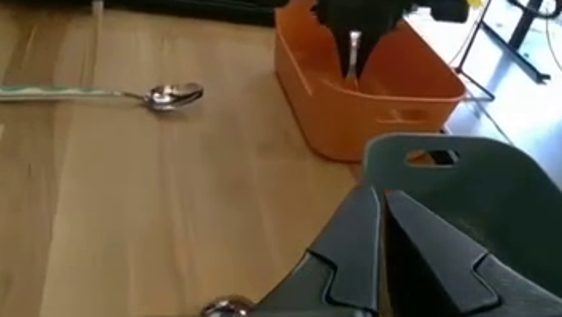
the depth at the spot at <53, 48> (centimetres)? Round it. 50 cm
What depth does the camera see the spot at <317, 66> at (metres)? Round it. 0.57 m
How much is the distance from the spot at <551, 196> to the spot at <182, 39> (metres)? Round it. 0.40 m
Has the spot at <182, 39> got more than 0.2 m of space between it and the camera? yes
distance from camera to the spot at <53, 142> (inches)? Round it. 16 in
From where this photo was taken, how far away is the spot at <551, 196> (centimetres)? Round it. 35 cm
